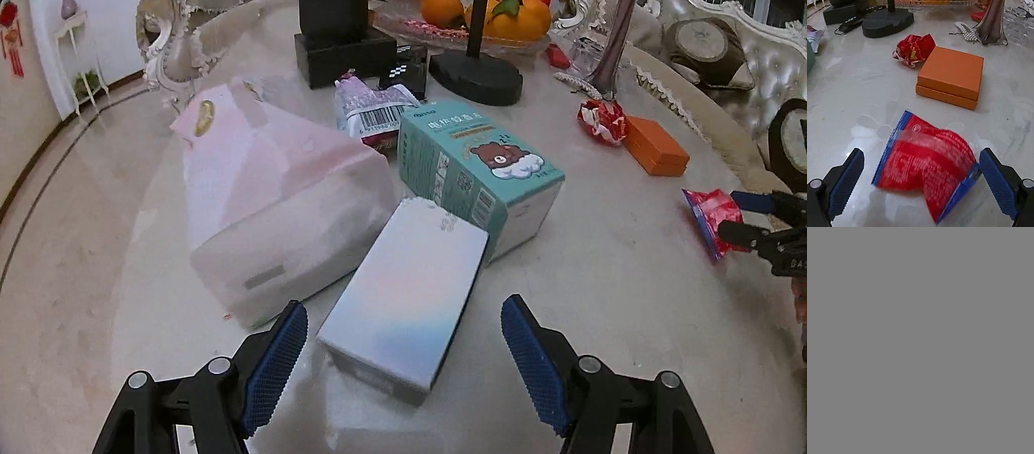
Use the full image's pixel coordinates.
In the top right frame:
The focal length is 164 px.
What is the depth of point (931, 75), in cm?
17.5
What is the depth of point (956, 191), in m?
0.103
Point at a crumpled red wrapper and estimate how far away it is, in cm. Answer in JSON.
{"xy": [915, 50], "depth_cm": 20.6}
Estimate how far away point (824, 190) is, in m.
0.064
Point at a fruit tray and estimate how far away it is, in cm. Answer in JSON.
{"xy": [940, 5], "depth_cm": 31.2}
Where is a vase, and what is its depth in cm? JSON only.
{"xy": [995, 9], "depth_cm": 23.9}
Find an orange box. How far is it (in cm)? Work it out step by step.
Position in the image: (952, 76)
Opposite edges: (920, 68), (980, 84)
Span in the image = √((980 − 920)² + (84 − 68)²) = 62 px
Actual span ≈ 6.9 cm
Distance from the camera = focal length × actual span ÷ span in the image = 164 × 6.9 ÷ 62 = 18.3 cm
